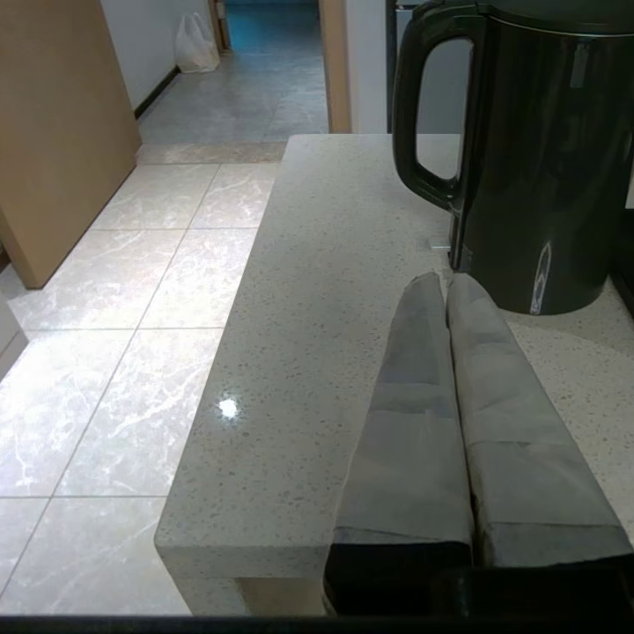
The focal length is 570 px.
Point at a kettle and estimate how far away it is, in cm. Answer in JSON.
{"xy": [549, 159], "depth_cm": 39.8}
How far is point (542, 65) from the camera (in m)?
0.364
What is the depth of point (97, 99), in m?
2.456
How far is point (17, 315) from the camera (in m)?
1.886
